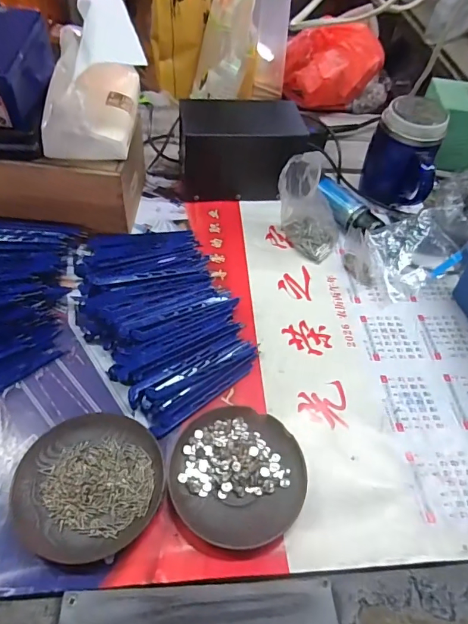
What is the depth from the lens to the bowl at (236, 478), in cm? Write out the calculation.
Opposite edges: (236, 405), (236, 551)
Physical span parallel to the image plane ≈ 12.6 cm
Apparent span = 551 - 405 = 146 px
Focal length ≈ 430 px
Distance from the camera = focal length × physical span / apparent span = 430 × 12.6 / 146 = 37.1 cm
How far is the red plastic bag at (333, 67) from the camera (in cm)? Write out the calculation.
Opposite edges: (284, 65), (383, 65)
Physical span parallel to the image plane ≈ 16.9 cm
Apparent span = 383 - 284 = 99 px
Distance from the camera = focal length × physical span / apparent span = 430 × 16.9 / 99 = 73.4 cm
